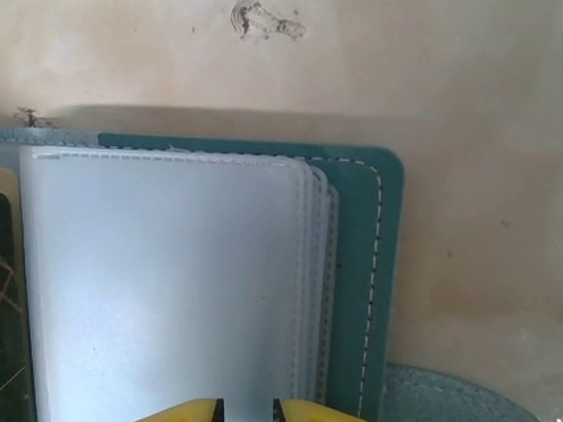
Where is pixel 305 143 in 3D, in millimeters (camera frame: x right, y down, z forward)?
(4, -13, 99)

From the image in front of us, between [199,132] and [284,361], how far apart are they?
47mm

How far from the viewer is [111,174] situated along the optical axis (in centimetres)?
9.1

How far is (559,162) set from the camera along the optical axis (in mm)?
90

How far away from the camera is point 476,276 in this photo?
0.314 feet

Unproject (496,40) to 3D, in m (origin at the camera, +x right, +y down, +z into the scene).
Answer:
(0.035, -0.028, 0.089)

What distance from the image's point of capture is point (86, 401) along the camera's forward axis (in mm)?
100

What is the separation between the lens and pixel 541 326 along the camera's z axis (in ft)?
0.31

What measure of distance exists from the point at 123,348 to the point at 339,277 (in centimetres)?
4.3

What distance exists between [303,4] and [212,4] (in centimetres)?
1.7

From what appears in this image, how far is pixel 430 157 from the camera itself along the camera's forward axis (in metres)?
0.09

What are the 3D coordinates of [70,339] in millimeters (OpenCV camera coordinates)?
(-42, 25, 99)

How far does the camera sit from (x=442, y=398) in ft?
0.32

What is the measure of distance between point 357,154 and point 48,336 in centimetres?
7.0

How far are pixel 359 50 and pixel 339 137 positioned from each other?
0.02 m

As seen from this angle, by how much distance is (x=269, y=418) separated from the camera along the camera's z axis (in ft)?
0.31

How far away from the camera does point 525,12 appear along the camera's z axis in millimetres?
87
